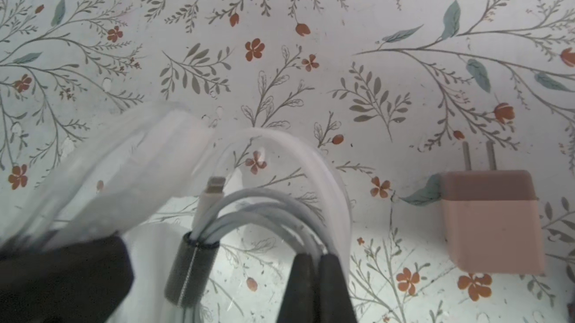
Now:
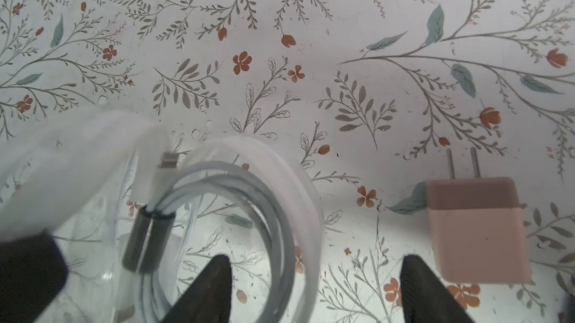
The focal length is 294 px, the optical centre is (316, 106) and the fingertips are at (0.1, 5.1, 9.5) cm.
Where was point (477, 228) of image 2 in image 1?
[494, 218]
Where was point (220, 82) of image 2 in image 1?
[231, 69]
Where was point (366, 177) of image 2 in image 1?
[380, 167]
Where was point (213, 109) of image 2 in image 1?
[224, 95]
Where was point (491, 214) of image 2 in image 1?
[508, 206]
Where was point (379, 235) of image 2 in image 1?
[393, 225]
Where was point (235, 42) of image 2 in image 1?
[247, 28]
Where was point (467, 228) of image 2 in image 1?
[484, 218]
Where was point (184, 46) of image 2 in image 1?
[194, 31]
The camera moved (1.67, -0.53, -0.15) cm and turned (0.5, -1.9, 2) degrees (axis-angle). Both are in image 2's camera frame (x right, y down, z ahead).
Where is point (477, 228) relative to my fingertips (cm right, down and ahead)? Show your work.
Match in image 1: (494, 218)
Lens distortion: small
With the camera's turn undone = (494, 218) rotated by (-0.5, 1.9, -2) degrees = (512, 217)
Parallax in x = 512 − 477 = 35 px
Pixels from centre = 512 − 316 = 196 px
Depth = (focal length × move right − pixels from centre × move ahead) ÷ parallax = (294 × 1.67 − 196 × (-0.15)) ÷ 35 = (490.98 − (-29.4)) ÷ 35 = 520.38 ÷ 35 = 14.9 cm
Right of the camera ≈ 8.2 cm
Down from the camera ≈ 5.8 cm
From the fingertips = (right, down, depth) − fingertips = (8.2, 5.8, 14.9) − (0.1, 5.1, 9.5) = (8.1, 0.7, 5.4) cm
Would closing now pinch that exact spot? no
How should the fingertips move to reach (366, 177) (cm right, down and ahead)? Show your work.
Match in image 1: (380, 167)
Lens distortion: small
With the camera's turn undone = (380, 167) rotated by (-0.5, 1.9, -2) degrees = (393, 168)
Parallax in x = 393 − 366 = 27 px
Pixels from centre = 393 − 316 = 77 px
Depth = (focal length × move right − pixels from centre × move ahead) ÷ parallax = (294 × 1.67 − 77 × (-0.15)) ÷ 27 = (490.98 − (-11.55)) ÷ 27 = 502.53 ÷ 27 = 18.6 cm
Right of the camera ≈ 3.2 cm
Down from the camera ≈ 4.1 cm
From the fingertips = (right, down, depth) − fingertips = (3.2, 4.1, 18.6) − (0.1, 5.1, 9.5) = (3.1, -1.0, 9.1) cm
Would closing now pinch that exact spot? no
